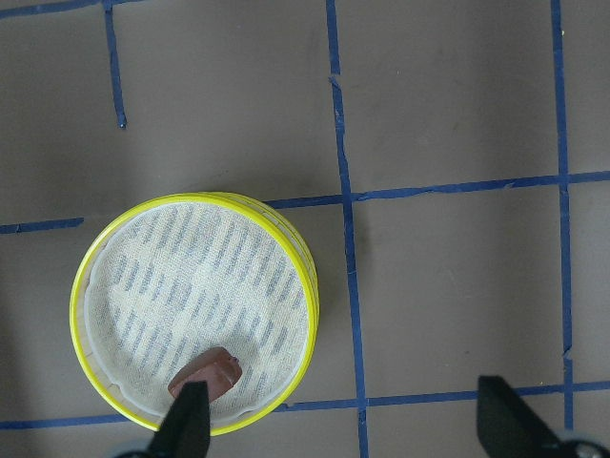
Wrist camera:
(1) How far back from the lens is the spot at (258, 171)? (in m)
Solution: 0.489 meters
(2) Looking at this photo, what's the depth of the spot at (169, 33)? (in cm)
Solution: 47.6 centimeters
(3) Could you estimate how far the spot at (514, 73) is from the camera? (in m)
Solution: 0.467 meters
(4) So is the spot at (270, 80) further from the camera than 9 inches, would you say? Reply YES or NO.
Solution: YES
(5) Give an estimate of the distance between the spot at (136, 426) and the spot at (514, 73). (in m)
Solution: 0.589 meters
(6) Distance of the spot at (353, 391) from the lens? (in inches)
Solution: 20.2 inches
